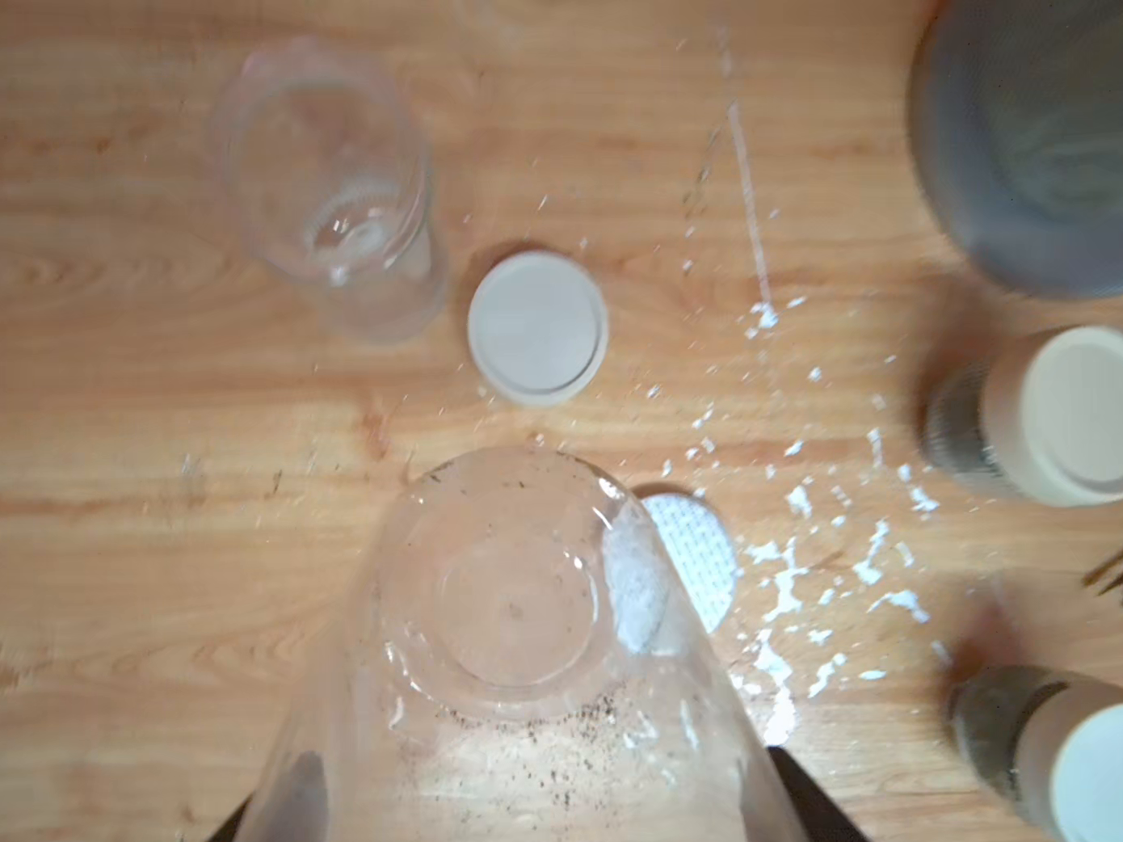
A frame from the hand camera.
how wide is the lid seen at column 537, row 331, more than 2 inches? Answer yes or no. -> yes
What is the distance between the camera and the lid seen at column 537, row 331? -> Looks like 12.0 inches.
